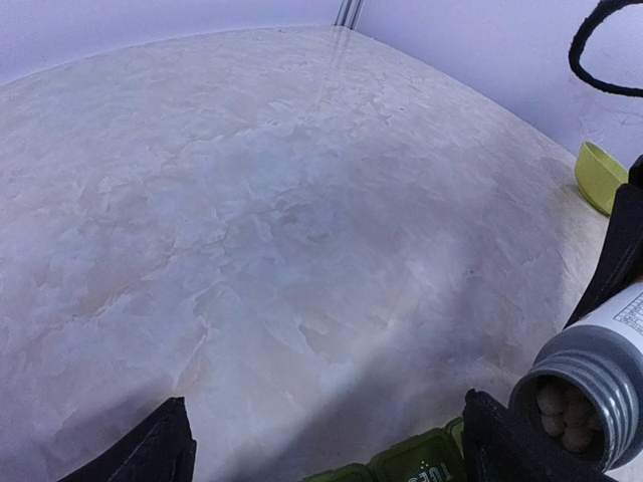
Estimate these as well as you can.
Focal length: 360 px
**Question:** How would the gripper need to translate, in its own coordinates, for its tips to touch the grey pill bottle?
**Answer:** 0.076 metres to the right, then 0.025 metres up, then 0.009 metres back

